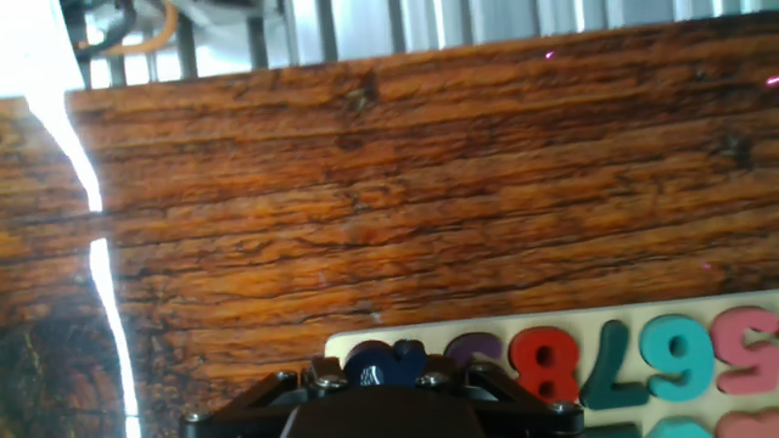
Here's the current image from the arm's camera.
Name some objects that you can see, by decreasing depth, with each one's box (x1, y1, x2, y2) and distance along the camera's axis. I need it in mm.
1. wooden number puzzle board: [325, 291, 779, 434]; 309 mm
2. teal number six: [640, 315, 714, 401]; 306 mm
3. red number eight: [509, 327, 579, 403]; 306 mm
4. pink number five: [711, 307, 779, 395]; 304 mm
5. teal number six: [579, 320, 650, 410]; 302 mm

